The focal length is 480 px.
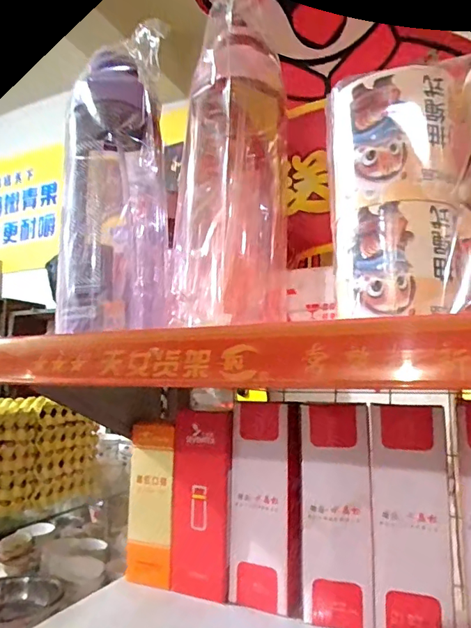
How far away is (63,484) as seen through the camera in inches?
84.21

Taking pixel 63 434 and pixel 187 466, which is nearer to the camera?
pixel 187 466

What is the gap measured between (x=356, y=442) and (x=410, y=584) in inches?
5.23

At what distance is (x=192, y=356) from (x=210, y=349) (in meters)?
0.012

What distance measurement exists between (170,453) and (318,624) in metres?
0.239

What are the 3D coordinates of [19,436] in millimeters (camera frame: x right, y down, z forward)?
(-923, 522, 2039)

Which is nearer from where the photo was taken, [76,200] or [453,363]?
[453,363]

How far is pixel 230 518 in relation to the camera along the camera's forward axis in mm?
533

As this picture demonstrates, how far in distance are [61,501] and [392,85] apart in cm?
232.5

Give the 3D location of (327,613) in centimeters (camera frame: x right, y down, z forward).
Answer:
(8.9, 29.2, 46.5)

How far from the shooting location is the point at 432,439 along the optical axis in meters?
0.458

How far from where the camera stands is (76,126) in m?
0.463

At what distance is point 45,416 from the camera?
82.44 inches

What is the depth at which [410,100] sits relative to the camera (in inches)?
11.42

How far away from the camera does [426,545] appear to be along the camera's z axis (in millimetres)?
441

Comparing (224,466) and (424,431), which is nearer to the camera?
(424,431)

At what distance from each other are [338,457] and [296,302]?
0.167 meters

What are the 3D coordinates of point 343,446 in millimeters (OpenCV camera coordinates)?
(110, 135, 485)

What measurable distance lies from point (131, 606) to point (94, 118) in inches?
20.26

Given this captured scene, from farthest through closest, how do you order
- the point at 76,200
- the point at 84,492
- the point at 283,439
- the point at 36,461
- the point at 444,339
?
1. the point at 84,492
2. the point at 36,461
3. the point at 283,439
4. the point at 76,200
5. the point at 444,339

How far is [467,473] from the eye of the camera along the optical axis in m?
0.444

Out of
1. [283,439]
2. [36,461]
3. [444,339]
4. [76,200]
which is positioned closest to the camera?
[444,339]

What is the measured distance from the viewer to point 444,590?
431 millimetres
